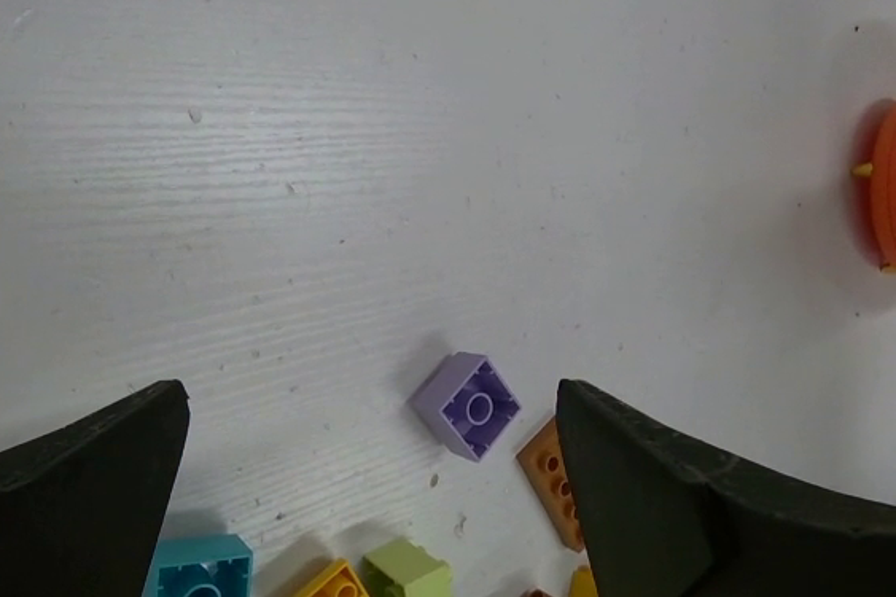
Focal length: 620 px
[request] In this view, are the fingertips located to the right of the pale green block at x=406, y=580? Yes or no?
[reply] no
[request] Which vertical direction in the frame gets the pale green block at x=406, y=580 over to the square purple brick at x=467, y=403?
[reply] up
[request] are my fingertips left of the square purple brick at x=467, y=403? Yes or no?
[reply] yes
